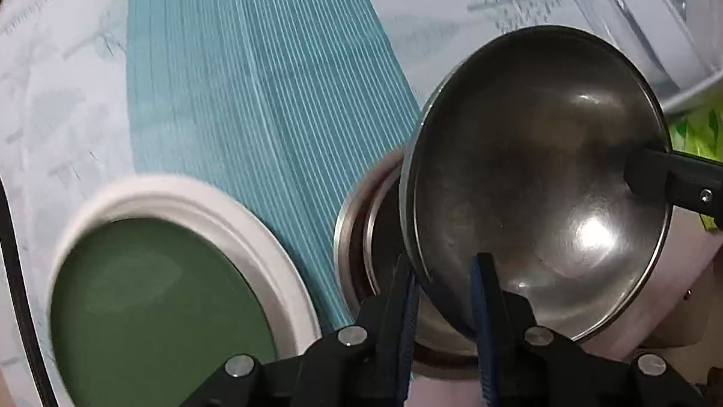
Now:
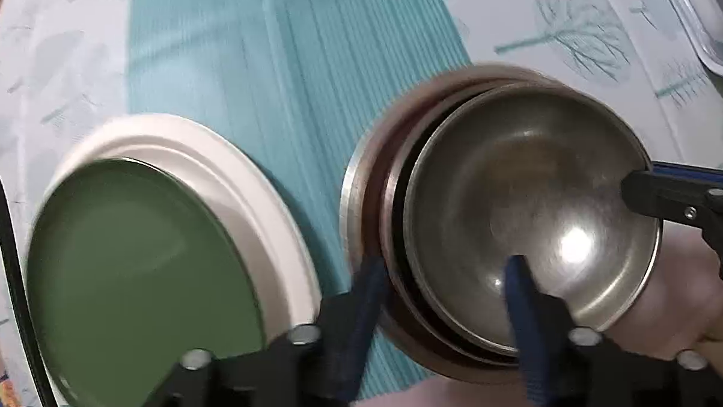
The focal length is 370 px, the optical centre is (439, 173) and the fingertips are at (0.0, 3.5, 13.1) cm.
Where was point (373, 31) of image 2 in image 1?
[346, 103]
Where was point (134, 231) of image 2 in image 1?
[156, 275]
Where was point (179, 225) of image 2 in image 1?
[197, 270]
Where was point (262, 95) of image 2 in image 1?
[257, 158]
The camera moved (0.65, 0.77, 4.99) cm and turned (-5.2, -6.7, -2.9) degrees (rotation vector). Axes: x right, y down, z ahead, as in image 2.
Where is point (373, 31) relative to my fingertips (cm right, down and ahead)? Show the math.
Same point in image 1: (346, 103)
Lens distortion: too large to triangulate
Depth by eye ~ 21.9 cm
Right of the camera ~ -4.2 cm
Down from the camera ~ -9.0 cm
Offset = (right, down, depth) - fingertips = (-4.2, -9.0, 21.9) - (0.0, 3.5, 13.1) = (-4.2, -12.5, 8.8) cm
Would closing now pinch that exact spot? no
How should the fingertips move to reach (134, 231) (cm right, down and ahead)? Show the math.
Same point in image 1: (156, 275)
Lens distortion: too large to triangulate
Depth by eye ~ 14.3 cm
Right of the camera ~ -16.0 cm
Down from the camera ~ 3.0 cm
Offset = (right, down, depth) - fingertips = (-16.0, 3.0, 14.3) - (0.0, 3.5, 13.1) = (-16.0, -0.5, 1.2) cm
Would closing now pinch that exact spot? no
